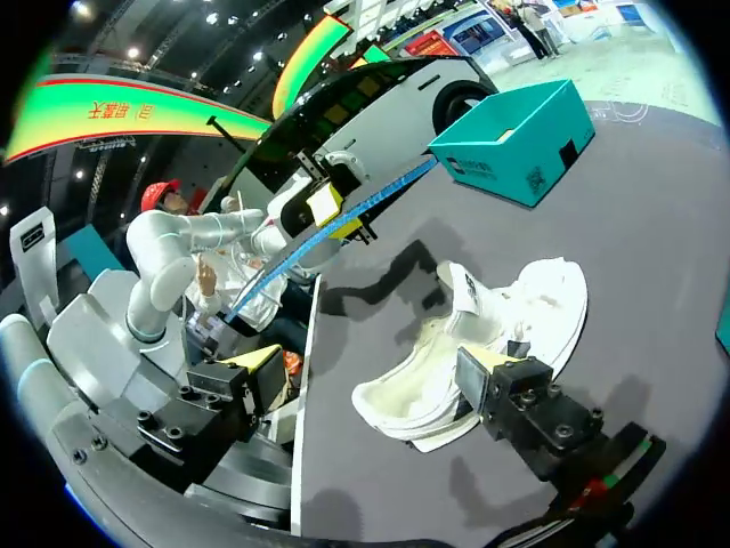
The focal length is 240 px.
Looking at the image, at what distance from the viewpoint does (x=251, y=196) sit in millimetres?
2466

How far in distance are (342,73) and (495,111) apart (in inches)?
86.77

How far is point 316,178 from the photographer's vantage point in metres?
0.252

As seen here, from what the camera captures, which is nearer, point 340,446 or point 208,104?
point 340,446

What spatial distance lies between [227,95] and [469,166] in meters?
6.712

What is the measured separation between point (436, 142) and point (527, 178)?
0.363 meters

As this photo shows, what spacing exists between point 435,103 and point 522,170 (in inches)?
98.70

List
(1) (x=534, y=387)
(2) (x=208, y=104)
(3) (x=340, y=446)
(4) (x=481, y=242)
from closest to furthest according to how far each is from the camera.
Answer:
(1) (x=534, y=387)
(3) (x=340, y=446)
(4) (x=481, y=242)
(2) (x=208, y=104)

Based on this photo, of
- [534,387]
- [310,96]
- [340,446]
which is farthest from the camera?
[310,96]

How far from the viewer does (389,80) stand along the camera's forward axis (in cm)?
208.7

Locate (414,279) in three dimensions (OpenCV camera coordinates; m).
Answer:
(0.094, 0.035, 0.508)

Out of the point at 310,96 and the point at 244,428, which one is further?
the point at 310,96

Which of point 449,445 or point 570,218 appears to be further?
point 570,218

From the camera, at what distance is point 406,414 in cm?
20.6

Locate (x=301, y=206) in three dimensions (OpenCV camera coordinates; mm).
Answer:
(-83, -68, 279)

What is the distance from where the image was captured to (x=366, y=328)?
20.17 inches

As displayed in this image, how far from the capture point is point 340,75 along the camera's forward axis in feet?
6.591

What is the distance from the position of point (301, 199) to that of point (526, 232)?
0.356 meters

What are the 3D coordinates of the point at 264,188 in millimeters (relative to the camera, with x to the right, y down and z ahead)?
(-1199, -830, 2456)

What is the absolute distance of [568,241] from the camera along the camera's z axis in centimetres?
26.7

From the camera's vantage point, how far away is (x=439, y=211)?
24.72 inches

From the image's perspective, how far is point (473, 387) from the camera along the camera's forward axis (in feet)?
0.288

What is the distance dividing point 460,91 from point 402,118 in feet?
2.709
